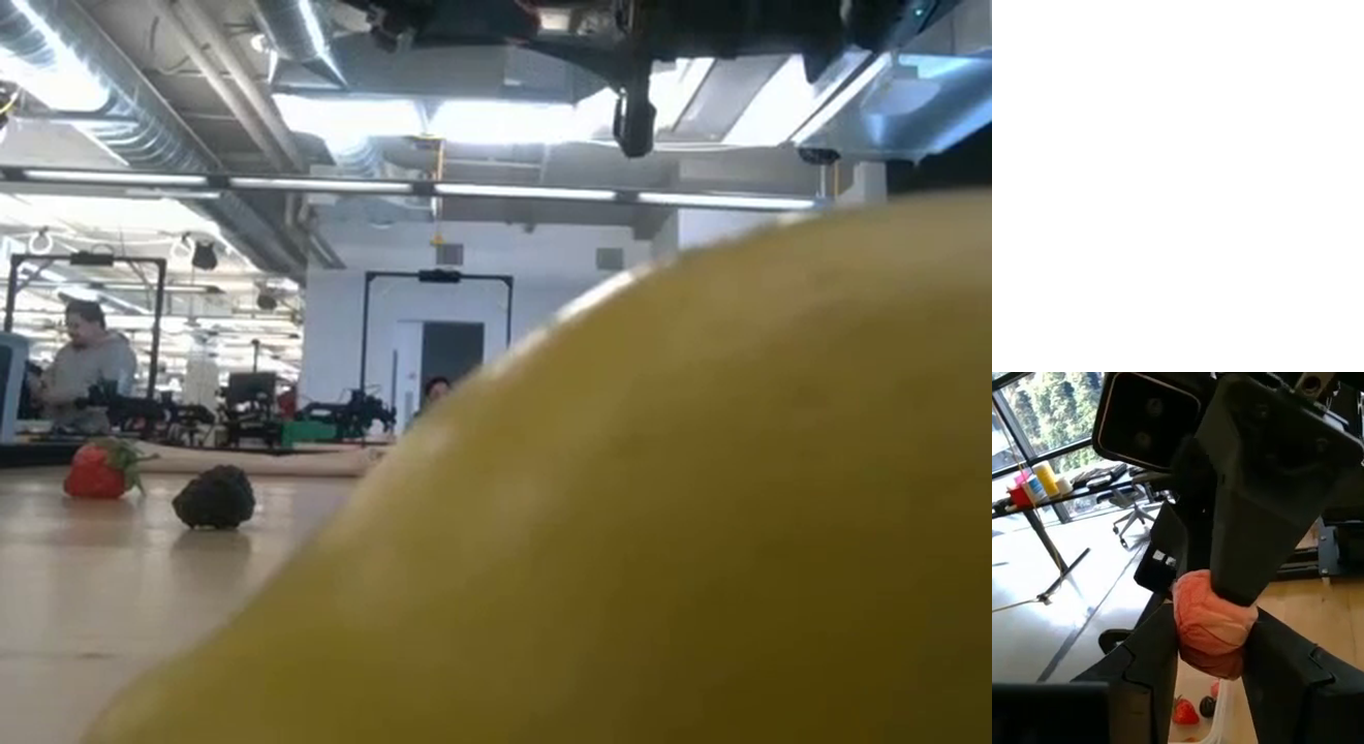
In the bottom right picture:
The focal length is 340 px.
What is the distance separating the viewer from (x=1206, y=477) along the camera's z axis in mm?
154

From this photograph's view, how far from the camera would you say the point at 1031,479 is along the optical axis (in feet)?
6.90

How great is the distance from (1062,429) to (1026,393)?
431 millimetres

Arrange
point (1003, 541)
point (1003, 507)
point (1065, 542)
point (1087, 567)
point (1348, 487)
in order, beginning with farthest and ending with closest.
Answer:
point (1003, 541) → point (1065, 542) → point (1087, 567) → point (1003, 507) → point (1348, 487)

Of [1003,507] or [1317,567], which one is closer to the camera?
[1317,567]

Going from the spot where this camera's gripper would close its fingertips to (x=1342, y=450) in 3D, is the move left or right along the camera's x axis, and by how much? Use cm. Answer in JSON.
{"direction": "right", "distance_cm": 4.8}

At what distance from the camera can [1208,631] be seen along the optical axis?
3.52 inches

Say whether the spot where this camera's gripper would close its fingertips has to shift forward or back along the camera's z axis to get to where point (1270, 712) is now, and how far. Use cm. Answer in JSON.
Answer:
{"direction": "back", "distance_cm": 3.5}

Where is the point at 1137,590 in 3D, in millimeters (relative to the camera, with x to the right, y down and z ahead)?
(-282, 226, 2321)

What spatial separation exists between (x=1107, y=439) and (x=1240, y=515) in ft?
0.32

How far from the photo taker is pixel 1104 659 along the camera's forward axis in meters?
0.07

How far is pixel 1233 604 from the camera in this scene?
0.306 feet

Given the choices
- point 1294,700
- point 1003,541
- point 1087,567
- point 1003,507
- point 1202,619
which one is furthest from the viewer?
point 1003,541

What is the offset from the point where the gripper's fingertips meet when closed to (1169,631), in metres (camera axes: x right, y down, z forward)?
(-0.013, -0.002, -0.027)

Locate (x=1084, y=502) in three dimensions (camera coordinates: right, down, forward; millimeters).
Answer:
(-997, -589, 3580)

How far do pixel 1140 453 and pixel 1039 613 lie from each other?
2536 millimetres

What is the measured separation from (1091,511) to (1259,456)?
12.035 feet

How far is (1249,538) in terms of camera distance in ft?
0.32

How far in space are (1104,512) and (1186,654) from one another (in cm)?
362.8

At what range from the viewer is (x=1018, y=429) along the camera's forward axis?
10.741 feet

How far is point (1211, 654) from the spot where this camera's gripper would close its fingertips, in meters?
0.02

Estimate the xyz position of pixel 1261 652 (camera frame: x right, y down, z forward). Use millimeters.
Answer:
(20, 23, 79)

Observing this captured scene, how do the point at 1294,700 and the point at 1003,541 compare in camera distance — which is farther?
the point at 1003,541

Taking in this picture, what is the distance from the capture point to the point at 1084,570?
9.255 feet

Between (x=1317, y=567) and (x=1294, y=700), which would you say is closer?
(x=1294, y=700)

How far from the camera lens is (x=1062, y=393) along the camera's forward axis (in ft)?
9.79

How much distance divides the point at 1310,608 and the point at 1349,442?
446mm
